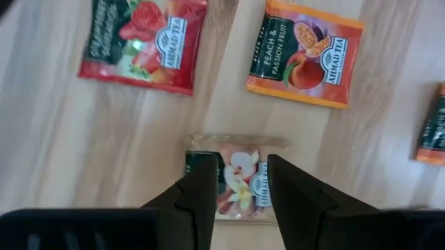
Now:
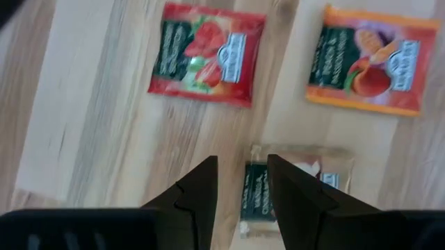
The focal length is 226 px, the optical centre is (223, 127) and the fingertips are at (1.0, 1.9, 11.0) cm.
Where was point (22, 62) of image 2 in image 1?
out of view
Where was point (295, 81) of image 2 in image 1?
[237, 70]
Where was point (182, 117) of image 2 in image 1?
[118, 104]
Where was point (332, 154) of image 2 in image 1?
[270, 144]
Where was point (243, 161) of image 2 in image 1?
[184, 151]
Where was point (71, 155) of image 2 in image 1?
out of view
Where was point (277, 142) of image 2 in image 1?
[219, 132]
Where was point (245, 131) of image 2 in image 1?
[186, 120]
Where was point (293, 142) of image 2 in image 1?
[233, 132]
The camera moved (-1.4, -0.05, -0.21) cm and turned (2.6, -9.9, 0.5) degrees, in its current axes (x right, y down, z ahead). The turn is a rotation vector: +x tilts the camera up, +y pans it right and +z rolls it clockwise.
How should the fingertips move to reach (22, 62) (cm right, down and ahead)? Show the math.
In image 1: out of view, so can't triangulate
Depth by eye: about 17.2 cm
Right of the camera: about -15.5 cm
Down from the camera: about -5.0 cm
From the fingertips = (right, down, depth) - fingertips = (-15.5, -5.0, 17.2) - (1.0, 1.9, 11.0) = (-16.5, -6.9, 6.2) cm
Would the fingertips close on that exact spot? no
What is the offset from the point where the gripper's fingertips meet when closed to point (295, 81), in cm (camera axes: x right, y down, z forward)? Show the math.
In image 1: (237, 70)
Lens distortion: small
Corrected for the turn = (237, 70) rotated by (-2.6, 9.9, -0.5) degrees = (276, 79)
Shift in x = 276 - 295 = -19 px
Pixels from centre = 276 - 223 = 53 px
Depth = (focal length * move right - pixels from centre * move ahead) / shift = (226 * (-1.4) - 53 * (-0.21)) / (-19) = (-316.4 - (-11.13)) / (-19) = -305.27 / (-19) = 16.1 cm
Right of the camera = (x - centre x) * depth / focal length = (295 - 223) * 16.1 / 226 = 5.1 cm
Down from the camera = (y - centre y) * depth / focal length = (81 - 127) * 16.1 / 226 = -3.3 cm
From the fingertips = (right, down, depth) - fingertips = (5.1, -3.3, 16.1) - (1.0, 1.9, 11.0) = (4.1, -5.2, 5.1) cm
Would the fingertips close on that exact spot? no
